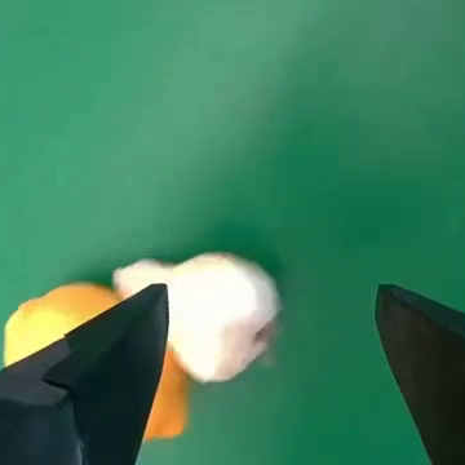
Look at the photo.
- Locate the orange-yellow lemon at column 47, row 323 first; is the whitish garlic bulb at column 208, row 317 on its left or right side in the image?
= right
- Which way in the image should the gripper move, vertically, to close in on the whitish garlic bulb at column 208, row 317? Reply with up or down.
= down
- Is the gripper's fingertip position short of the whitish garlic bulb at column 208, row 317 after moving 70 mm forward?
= no
